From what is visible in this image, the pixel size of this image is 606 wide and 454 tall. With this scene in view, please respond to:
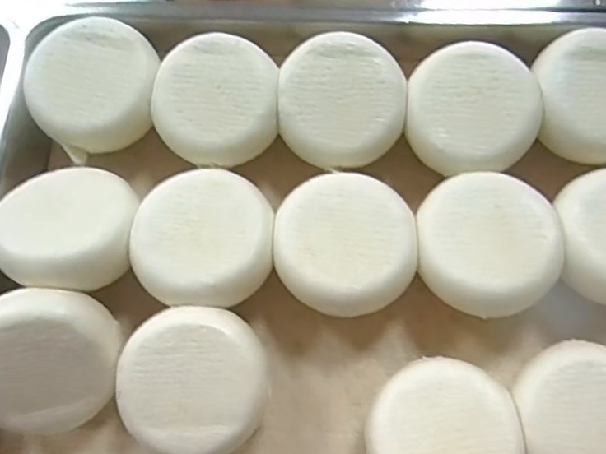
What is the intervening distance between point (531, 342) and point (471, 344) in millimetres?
45

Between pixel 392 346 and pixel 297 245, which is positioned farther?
pixel 392 346

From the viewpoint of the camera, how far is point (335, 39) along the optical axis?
0.449 metres

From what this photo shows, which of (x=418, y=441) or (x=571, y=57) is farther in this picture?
(x=571, y=57)

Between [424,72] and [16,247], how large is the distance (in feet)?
1.035

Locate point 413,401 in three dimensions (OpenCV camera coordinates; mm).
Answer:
(73, 115, 385)

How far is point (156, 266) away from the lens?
1.385 ft

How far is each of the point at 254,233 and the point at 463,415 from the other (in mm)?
188

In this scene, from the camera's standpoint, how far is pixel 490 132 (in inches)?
16.70

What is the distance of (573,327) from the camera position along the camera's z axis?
0.429 metres

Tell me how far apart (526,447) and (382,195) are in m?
0.191

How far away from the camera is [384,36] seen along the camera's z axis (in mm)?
505

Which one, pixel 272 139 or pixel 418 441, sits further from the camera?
pixel 272 139

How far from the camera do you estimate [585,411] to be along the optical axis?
0.362 meters

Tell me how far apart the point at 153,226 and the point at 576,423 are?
1.020 ft

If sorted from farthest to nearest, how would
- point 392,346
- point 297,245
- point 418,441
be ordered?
point 392,346, point 297,245, point 418,441

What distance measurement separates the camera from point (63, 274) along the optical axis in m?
0.405

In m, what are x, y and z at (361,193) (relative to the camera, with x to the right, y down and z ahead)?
(0.042, -0.024, 0.422)

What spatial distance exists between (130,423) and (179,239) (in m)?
0.129

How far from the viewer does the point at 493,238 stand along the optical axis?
40.3cm

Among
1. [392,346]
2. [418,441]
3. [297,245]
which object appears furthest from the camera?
[392,346]

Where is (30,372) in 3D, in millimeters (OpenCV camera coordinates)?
(-175, 93, 387)

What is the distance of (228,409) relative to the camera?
1.277 ft
